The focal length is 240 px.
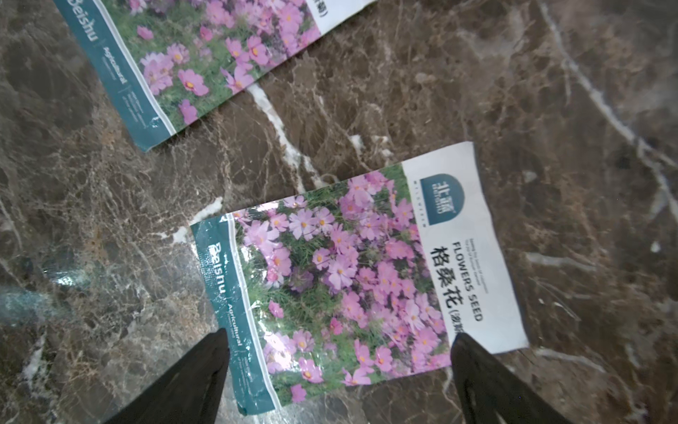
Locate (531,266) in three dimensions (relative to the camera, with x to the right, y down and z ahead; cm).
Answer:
(11.7, 3.0, 14.2)

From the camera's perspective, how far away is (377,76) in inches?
5.66

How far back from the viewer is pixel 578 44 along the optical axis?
0.467 feet

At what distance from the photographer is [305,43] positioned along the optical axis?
0.141 metres

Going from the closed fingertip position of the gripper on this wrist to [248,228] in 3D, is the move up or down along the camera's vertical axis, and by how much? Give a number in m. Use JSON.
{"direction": "up", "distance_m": 0.042}

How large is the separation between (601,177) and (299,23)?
0.650 feet

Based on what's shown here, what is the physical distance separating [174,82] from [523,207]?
21.8cm

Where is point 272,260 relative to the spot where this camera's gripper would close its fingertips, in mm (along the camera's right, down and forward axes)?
(-37, -24, 42)

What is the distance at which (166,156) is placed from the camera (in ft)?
0.482

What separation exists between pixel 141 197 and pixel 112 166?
2.7cm

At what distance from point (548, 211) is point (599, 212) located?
0.029m

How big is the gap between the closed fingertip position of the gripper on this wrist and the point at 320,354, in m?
0.052

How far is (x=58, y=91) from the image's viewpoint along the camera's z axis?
0.492ft

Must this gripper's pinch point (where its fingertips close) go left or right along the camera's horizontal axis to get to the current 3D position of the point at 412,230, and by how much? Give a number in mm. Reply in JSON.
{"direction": "right", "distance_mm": 44}

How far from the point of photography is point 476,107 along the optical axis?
143 mm

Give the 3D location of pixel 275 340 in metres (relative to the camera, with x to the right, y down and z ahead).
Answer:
(-0.035, 0.070, 0.138)

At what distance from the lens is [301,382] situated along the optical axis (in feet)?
0.457

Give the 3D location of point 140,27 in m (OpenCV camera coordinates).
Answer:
(-0.115, -0.102, 0.140)

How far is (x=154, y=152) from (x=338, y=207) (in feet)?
0.392

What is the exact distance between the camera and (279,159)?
14.4 cm

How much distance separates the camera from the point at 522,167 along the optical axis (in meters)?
0.142

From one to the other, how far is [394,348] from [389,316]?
0.018 m
